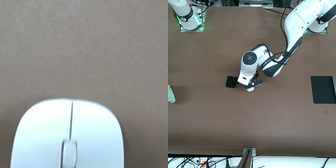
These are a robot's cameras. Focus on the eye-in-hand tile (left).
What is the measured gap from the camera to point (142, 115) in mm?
174

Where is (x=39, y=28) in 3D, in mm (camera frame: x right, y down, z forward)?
(-23, -28, 168)

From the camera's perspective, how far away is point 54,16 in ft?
0.551

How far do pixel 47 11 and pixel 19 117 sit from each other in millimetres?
58

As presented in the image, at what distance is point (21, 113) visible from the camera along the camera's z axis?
17.2cm

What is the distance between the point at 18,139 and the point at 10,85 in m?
0.030

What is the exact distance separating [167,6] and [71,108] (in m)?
0.074

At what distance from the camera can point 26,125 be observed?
161 mm

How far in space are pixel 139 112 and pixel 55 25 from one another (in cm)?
6.5

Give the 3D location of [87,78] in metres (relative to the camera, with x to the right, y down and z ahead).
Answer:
(0.002, -0.003, 0.171)

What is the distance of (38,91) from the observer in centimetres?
17.1

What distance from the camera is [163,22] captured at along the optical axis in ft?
0.559

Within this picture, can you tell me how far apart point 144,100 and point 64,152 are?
5.3 centimetres

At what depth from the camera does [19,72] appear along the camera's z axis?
169 millimetres

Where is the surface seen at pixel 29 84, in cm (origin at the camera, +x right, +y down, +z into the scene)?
(-2.9, 0.1, 17.0)

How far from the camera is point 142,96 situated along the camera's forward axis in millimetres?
173

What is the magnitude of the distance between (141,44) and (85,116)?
49mm

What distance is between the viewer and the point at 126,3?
0.169m
